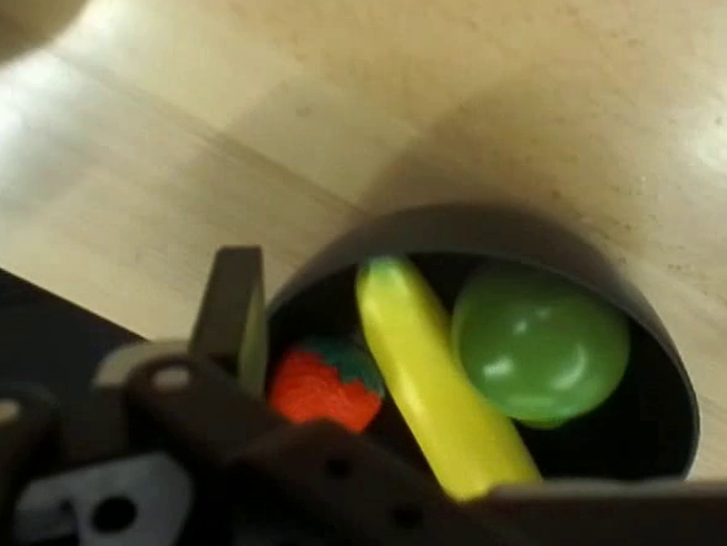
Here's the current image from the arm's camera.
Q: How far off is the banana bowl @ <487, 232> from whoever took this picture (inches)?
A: About 12.4 inches.
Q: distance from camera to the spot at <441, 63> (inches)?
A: About 12.3 inches.
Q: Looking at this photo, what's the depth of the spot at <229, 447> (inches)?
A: About 4.0 inches.
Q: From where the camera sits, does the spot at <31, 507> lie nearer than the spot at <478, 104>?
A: Yes.
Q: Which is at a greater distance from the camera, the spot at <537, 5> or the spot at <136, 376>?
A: The spot at <537, 5>.
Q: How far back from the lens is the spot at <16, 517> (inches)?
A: About 3.9 inches.
